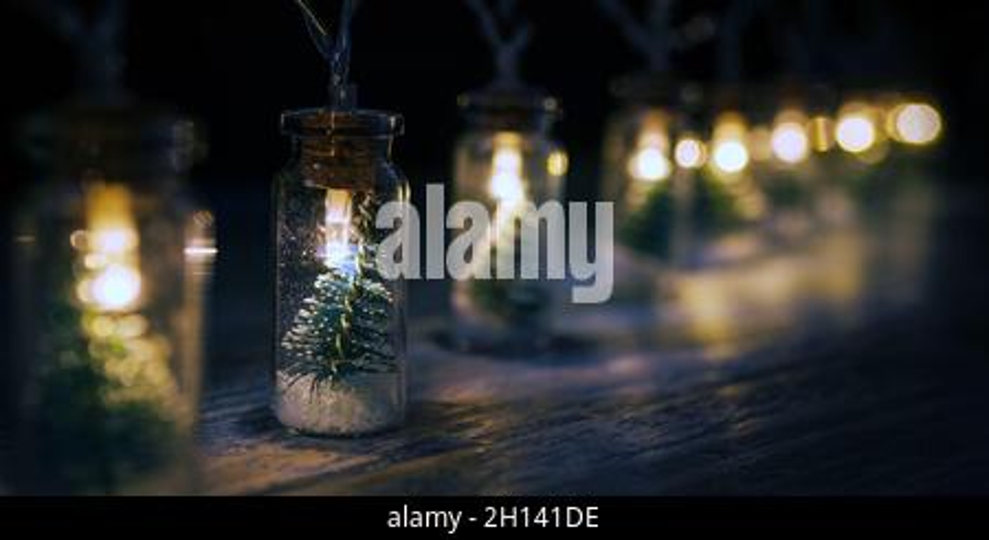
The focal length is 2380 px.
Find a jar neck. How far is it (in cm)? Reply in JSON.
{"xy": [343, 150], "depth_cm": 35.6}
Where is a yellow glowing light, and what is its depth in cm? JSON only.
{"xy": [506, 172], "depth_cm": 43.0}
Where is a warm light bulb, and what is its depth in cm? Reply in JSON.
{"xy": [337, 229], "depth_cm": 36.4}
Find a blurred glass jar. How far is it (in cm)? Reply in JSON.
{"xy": [110, 304], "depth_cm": 34.3}
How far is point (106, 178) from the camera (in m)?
0.327
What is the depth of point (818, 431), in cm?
37.6
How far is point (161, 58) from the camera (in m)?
0.572
